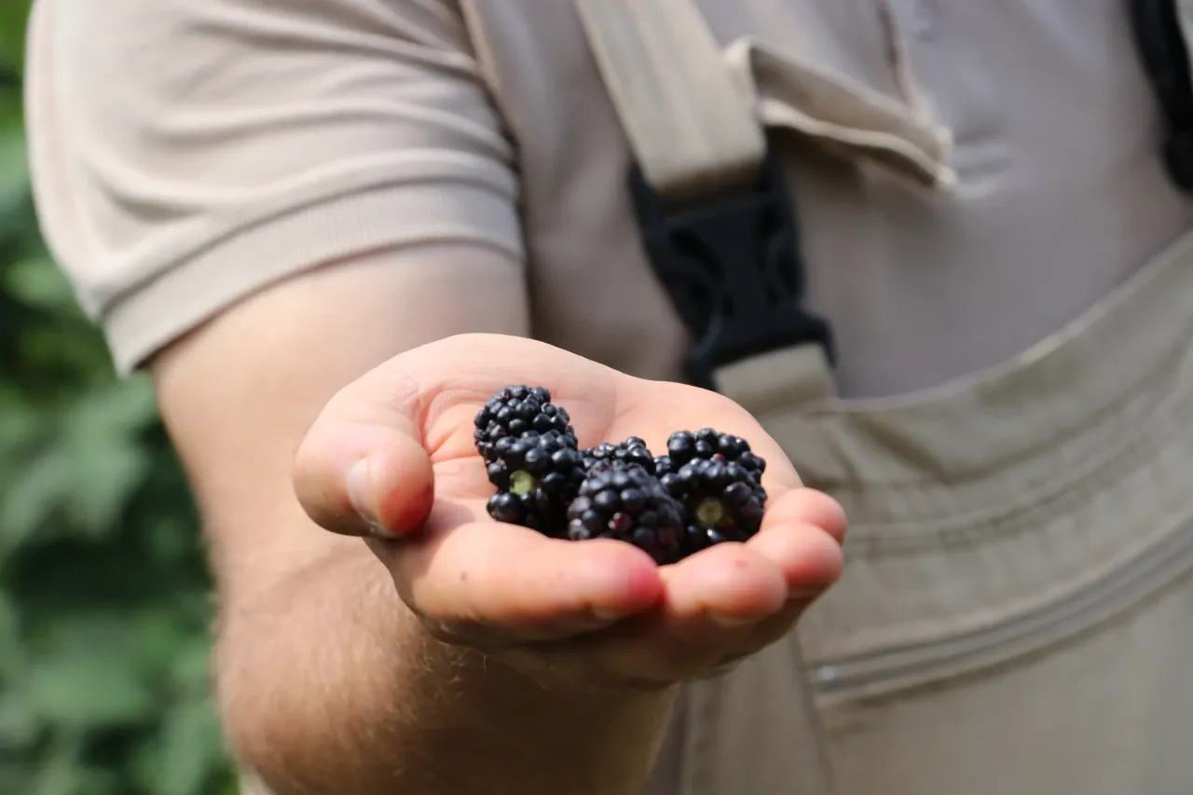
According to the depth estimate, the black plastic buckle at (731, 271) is 46 centimeters from the camera.
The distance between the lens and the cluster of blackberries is 34 centimeters.
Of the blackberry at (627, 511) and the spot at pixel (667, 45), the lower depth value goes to the blackberry at (627, 511).
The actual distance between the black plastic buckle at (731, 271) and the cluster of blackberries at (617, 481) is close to 13 centimeters.
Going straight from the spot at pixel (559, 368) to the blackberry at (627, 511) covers 5 centimeters.
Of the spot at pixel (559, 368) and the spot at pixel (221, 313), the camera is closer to the spot at pixel (559, 368).
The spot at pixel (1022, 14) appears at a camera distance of 53 centimeters.
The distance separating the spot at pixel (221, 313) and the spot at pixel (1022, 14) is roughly 25 centimeters.
